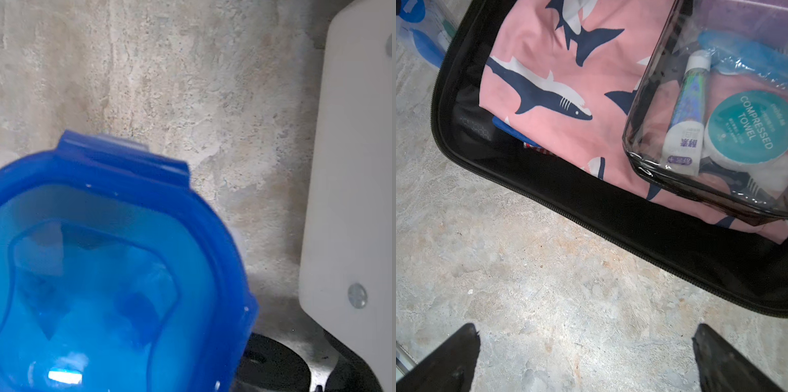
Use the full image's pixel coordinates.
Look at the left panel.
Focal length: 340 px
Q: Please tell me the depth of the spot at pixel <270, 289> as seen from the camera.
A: 26cm
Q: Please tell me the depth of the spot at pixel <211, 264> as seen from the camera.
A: 9cm
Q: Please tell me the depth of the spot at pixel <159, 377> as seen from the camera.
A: 10cm
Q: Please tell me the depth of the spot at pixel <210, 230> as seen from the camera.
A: 9cm
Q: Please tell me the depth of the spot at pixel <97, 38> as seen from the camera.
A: 21cm
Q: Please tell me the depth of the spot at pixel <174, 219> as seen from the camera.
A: 9cm
